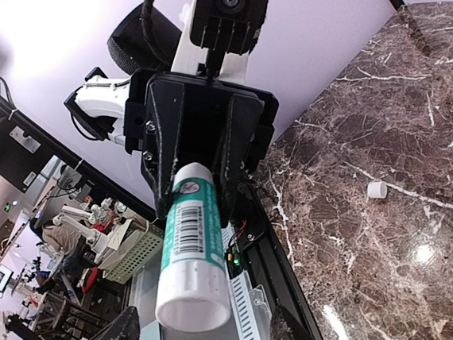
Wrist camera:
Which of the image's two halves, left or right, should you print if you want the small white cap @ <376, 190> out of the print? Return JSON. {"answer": "left"}
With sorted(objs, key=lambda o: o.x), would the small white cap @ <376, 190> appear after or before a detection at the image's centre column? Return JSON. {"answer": "after"}
